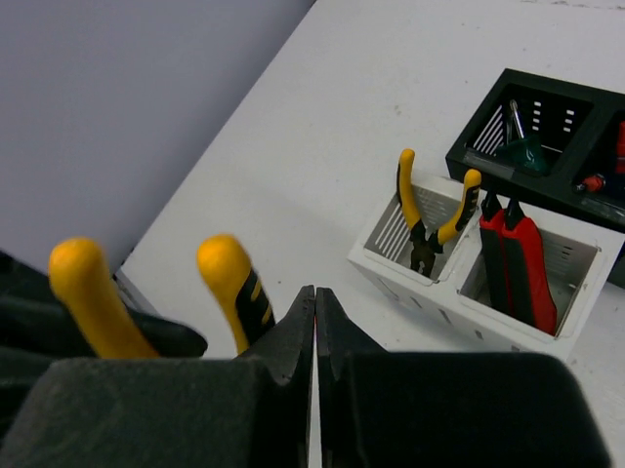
**Question:** please estimate depth for the white box seen at (x=410, y=273)
Use centimeters. Write numbers in words.
**Answer:** thirty-two centimetres

**Question:** Which is closer: the point at (x=419, y=76), the black box seen at (x=489, y=117)?
**Answer:** the black box seen at (x=489, y=117)

**Question:** How far does the camera sit from the point at (x=462, y=97), in centimeters? Write numbers in words.
**Answer:** fifty-two centimetres

**Question:** Which object has the greater depth, the point at (x=229, y=179) or the point at (x=477, y=274)?
**Answer:** the point at (x=229, y=179)

**Question:** Give the depth of the point at (x=198, y=227) relative to the camera. Use centimeters. Write numbers in words.
**Answer:** sixty-four centimetres

**Question:** camera to the point at (x=257, y=162) distance pls
Use centimeters. Write numbers in words.
**Answer:** sixty-three centimetres

**Question:** In this picture, how far from the camera is the point at (x=339, y=84), in centimeters? Write numbers in words.
**Answer:** sixty-two centimetres

